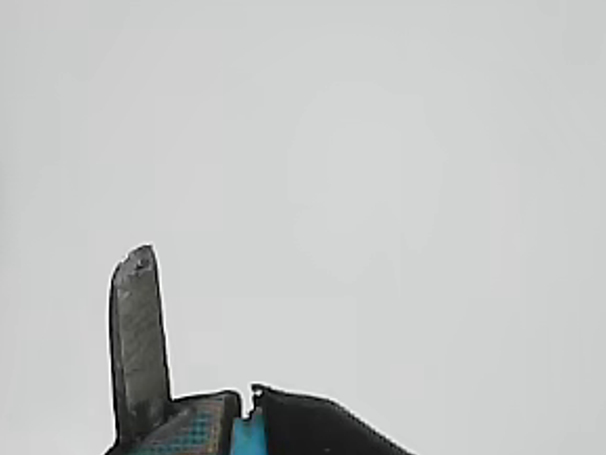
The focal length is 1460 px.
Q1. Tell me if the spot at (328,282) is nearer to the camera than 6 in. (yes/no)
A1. no

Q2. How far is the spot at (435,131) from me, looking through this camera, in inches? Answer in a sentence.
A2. By my estimate, the spot at (435,131) is 15.1 in from the camera.

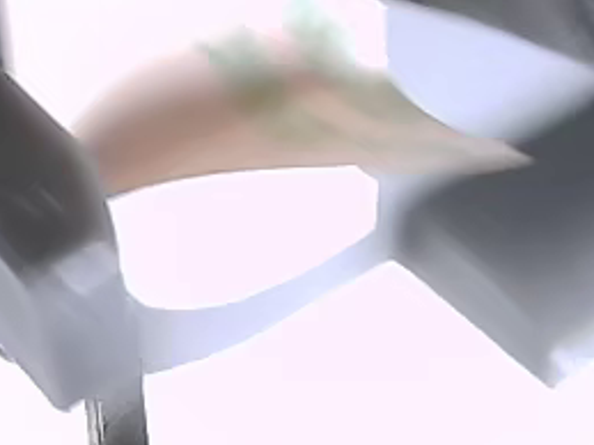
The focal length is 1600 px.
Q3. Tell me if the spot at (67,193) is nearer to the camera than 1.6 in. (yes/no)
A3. no

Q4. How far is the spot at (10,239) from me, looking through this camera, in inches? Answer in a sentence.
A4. By my estimate, the spot at (10,239) is 3.5 in from the camera.

